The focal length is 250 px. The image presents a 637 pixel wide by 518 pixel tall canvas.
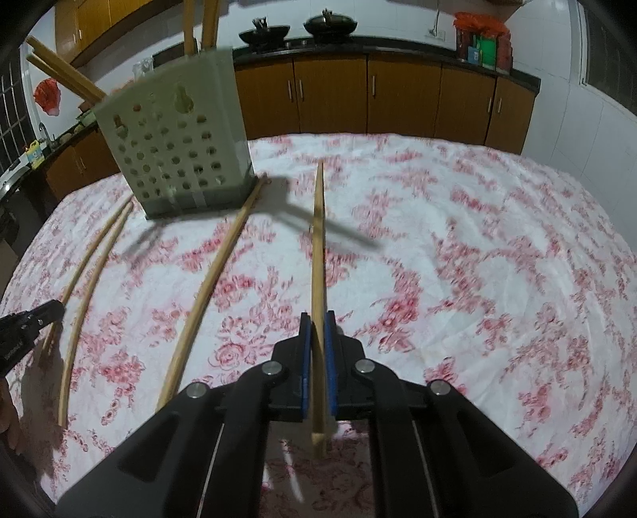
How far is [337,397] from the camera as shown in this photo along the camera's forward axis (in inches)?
2.68

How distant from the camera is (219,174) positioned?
18.9 cm

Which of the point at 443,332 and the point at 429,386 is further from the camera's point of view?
the point at 443,332

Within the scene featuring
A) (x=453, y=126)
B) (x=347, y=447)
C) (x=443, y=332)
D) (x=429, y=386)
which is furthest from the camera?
(x=453, y=126)

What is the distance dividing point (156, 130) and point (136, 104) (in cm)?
3.2

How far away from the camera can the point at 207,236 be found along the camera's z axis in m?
0.191

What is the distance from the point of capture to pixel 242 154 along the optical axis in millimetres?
194

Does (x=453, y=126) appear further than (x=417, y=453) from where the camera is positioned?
Yes

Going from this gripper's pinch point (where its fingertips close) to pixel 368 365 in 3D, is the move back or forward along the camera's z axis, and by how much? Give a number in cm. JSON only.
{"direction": "back", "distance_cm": 5.0}

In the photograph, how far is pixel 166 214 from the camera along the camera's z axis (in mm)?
217

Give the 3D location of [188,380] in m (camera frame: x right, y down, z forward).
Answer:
(-0.073, 0.069, 0.114)

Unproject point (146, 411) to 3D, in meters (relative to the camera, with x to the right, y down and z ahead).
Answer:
(-0.102, 0.090, 0.098)

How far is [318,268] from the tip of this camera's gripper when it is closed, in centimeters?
4.0

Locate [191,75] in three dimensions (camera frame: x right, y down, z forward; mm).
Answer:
(-87, -128, 116)

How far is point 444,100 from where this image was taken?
1018 mm

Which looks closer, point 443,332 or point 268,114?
point 443,332

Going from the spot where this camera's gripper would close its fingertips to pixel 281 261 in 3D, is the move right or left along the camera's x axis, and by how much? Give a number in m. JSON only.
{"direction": "left", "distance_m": 0.026}

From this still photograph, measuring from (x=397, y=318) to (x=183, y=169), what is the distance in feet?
0.667

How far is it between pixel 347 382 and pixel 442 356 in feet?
0.236

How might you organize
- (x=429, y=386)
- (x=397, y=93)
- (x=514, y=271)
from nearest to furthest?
(x=429, y=386) → (x=514, y=271) → (x=397, y=93)

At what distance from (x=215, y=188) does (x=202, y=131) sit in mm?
56

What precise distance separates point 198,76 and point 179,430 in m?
0.193

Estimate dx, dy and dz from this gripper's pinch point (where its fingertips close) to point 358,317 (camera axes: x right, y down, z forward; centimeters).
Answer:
(2.3, -0.4, 0.7)

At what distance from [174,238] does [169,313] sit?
0.080 m

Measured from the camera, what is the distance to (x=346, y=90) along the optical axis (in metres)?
1.053

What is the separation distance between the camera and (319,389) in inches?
4.21

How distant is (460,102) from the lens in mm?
1005
